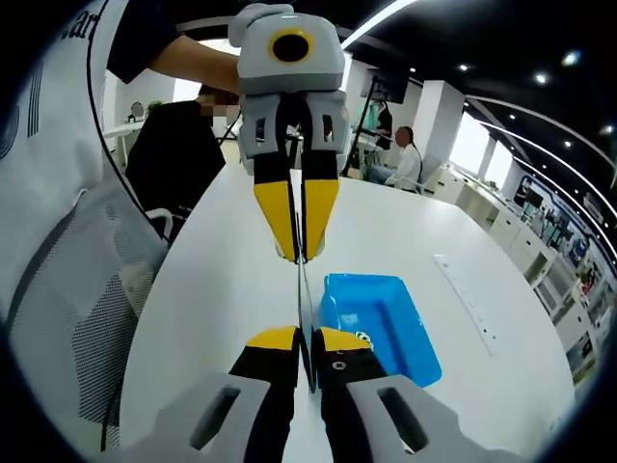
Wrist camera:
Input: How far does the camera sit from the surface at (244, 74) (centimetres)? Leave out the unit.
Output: 10.6
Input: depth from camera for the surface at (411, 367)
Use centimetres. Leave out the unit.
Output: 20.7
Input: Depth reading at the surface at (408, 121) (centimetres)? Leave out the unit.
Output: 367.1
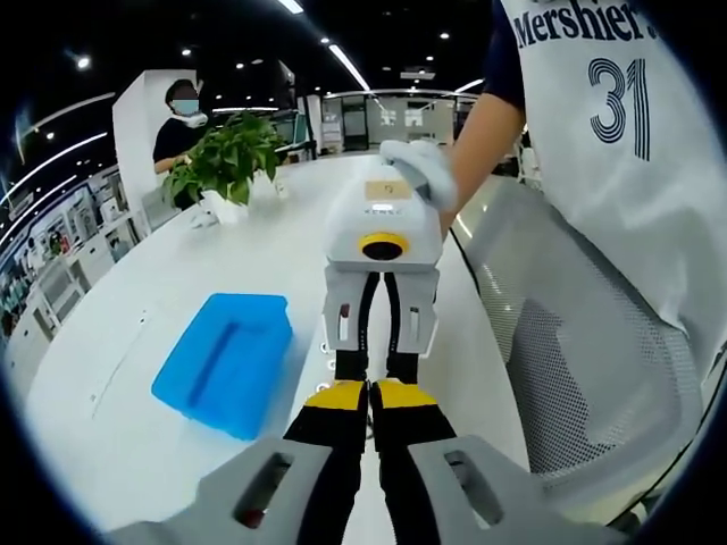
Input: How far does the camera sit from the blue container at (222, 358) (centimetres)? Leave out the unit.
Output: 25.1
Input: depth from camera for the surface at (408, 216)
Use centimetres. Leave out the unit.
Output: 12.2
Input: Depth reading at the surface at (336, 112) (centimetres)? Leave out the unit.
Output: 505.1
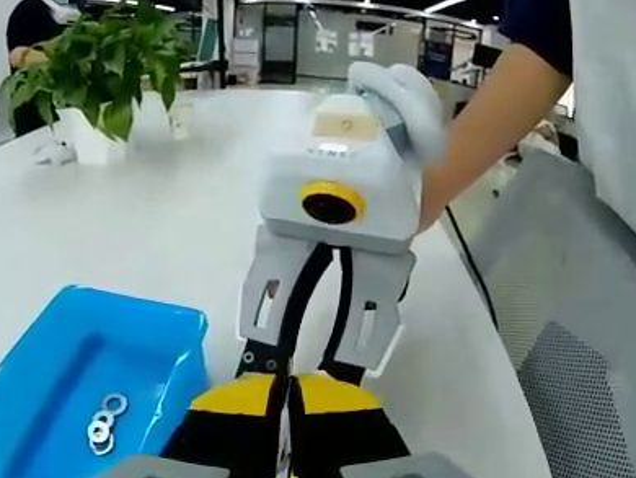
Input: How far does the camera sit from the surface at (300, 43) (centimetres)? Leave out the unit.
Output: 525.2
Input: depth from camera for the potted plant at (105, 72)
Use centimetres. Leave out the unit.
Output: 45.5
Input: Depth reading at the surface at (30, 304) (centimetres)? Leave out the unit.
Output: 24.7
